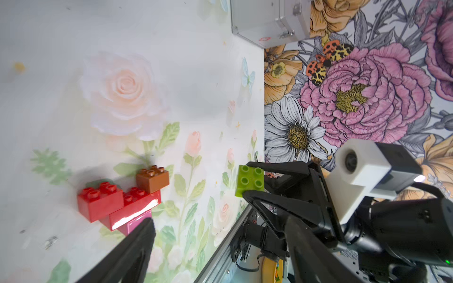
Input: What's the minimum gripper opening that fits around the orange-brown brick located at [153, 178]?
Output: 3.0 centimeters
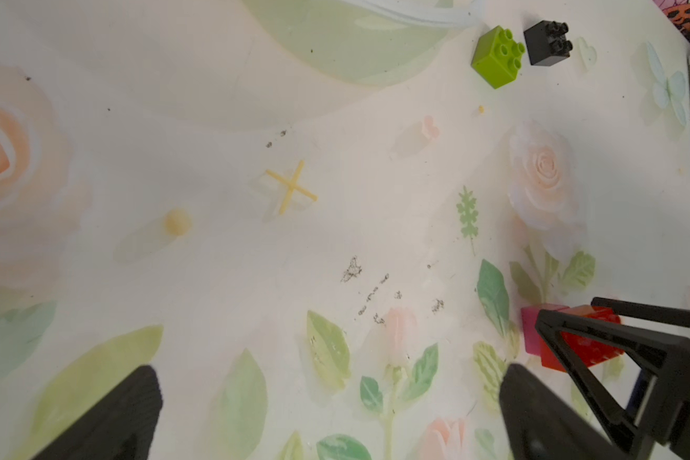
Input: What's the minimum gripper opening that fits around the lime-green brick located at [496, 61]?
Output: 4.1 centimeters
